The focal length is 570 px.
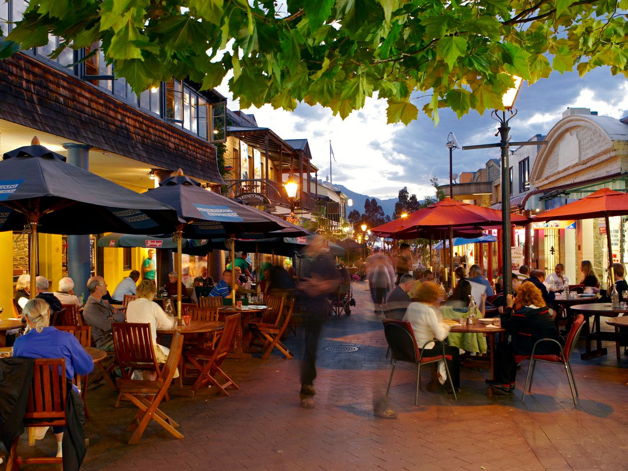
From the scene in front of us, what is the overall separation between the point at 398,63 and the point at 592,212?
22.6 ft

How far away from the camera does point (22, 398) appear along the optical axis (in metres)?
4.25

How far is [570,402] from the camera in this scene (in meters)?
6.76

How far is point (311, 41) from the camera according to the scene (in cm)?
343

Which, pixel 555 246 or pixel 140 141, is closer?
pixel 140 141

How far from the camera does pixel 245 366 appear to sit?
9010 mm

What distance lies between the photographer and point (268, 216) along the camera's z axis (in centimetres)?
910

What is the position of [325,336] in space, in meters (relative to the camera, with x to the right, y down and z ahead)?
(0.25, 2.23, 12.60)

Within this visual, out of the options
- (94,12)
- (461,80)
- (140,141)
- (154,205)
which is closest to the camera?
(94,12)

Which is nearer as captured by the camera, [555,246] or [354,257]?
[555,246]

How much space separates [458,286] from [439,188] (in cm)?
3531

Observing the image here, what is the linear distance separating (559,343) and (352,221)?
69.8 metres

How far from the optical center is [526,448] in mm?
5175

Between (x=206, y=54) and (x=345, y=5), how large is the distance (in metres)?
1.01

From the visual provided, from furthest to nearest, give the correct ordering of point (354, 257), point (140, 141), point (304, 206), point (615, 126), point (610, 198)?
point (354, 257), point (304, 206), point (615, 126), point (140, 141), point (610, 198)

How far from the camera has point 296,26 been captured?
331 centimetres

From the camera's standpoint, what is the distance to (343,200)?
7303 cm

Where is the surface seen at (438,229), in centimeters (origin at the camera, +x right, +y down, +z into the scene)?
(297, -15, 1370)

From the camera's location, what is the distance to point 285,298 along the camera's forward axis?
11.5 m

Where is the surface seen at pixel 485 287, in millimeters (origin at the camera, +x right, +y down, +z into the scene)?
(2844, 868, 9609)

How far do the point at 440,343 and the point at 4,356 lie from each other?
4.82 m

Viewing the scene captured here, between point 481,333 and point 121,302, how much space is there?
6.65 metres

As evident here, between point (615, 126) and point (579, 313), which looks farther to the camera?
point (615, 126)
